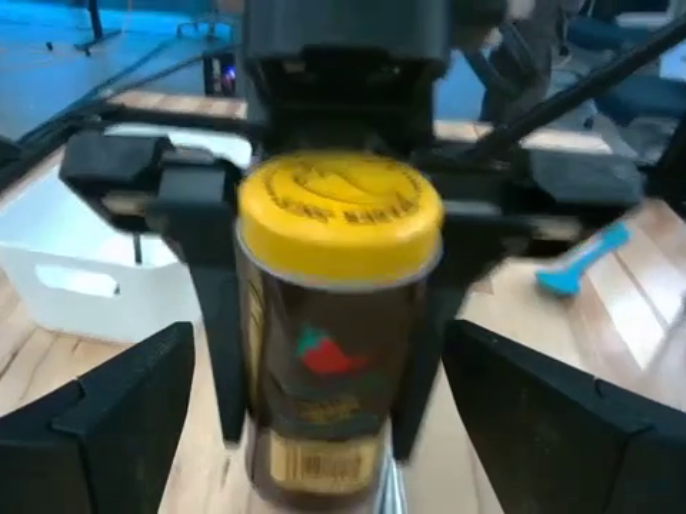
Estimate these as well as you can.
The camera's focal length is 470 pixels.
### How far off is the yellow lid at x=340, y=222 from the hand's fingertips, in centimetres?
Looks like 3.0 cm.

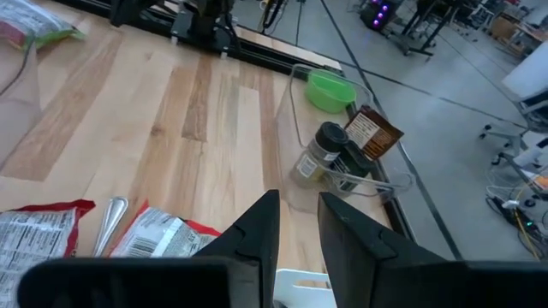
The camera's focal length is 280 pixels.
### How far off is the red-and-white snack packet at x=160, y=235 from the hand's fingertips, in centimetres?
Looks like 21.2 cm.

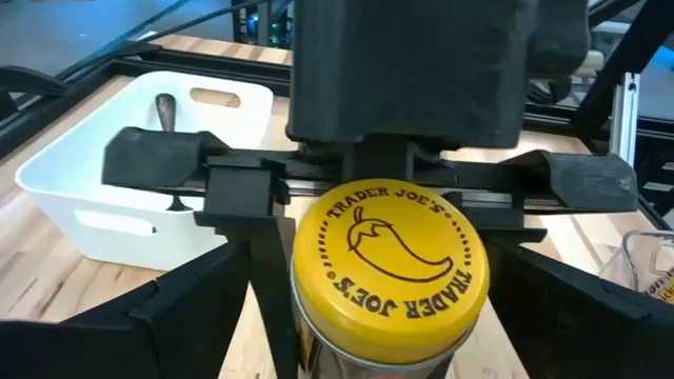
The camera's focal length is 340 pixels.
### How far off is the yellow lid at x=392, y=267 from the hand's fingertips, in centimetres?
Looks like 3.2 cm.

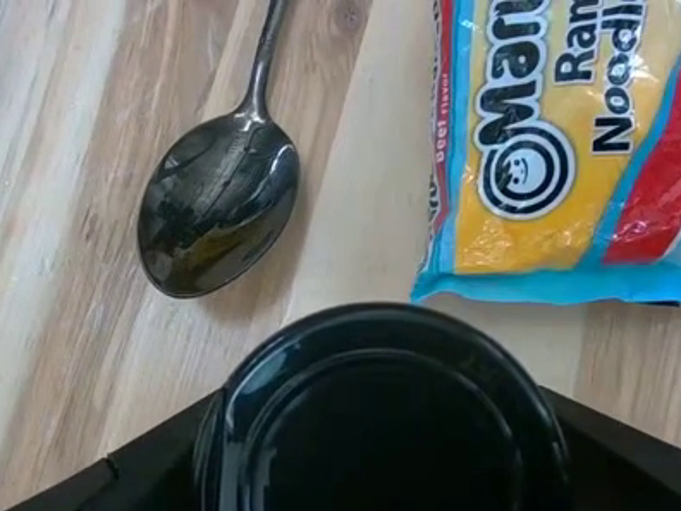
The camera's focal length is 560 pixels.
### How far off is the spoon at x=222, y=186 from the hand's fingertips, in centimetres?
Looks like 7.6 cm.

